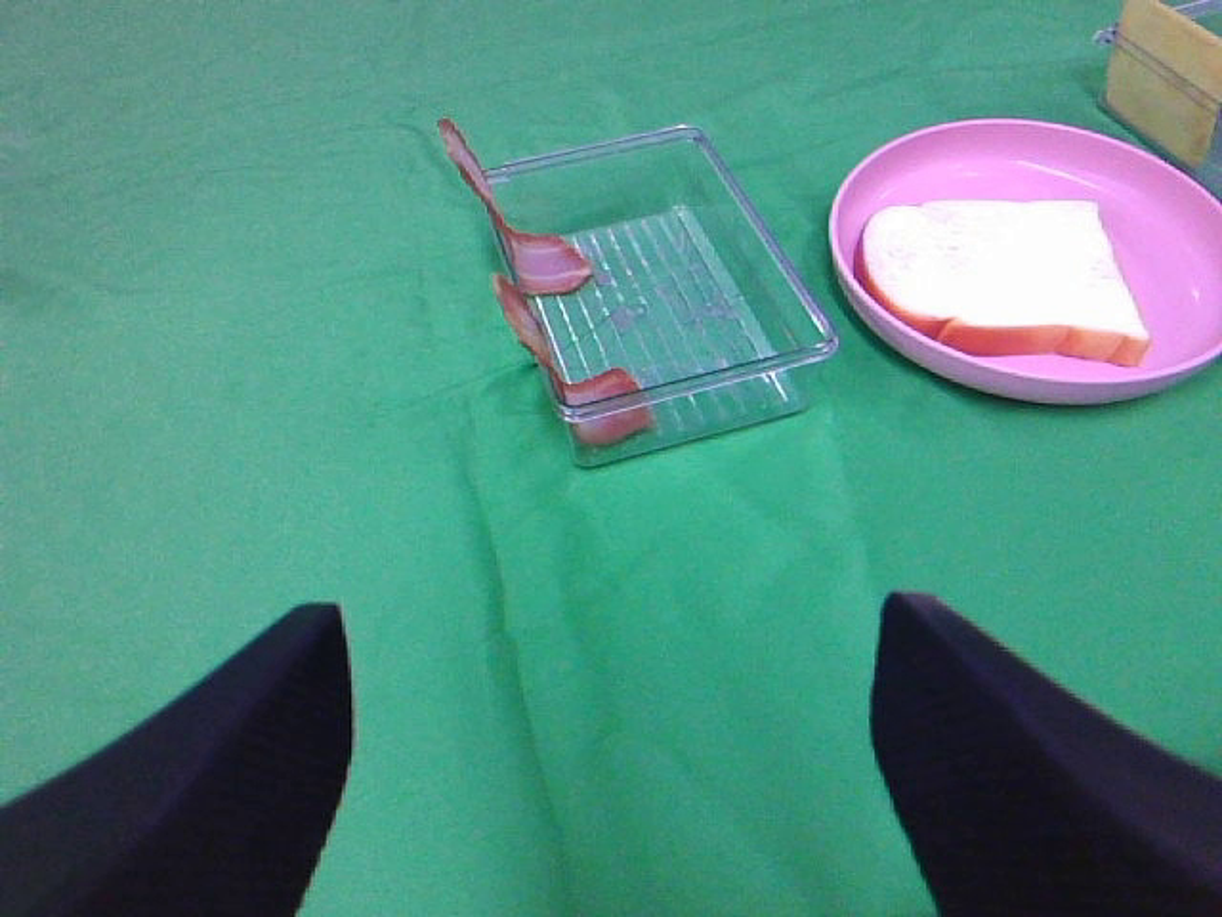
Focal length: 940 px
**Suppose the pink plate at x=1159, y=218 and a cup placed at the exact middle of the image trade positions. Which way does the pink plate at x=1159, y=218 travel, right or left?**
left

**If the pink plate at x=1159, y=218 must end up exactly halfway across the photo, which way does it travel, right or left?**
left

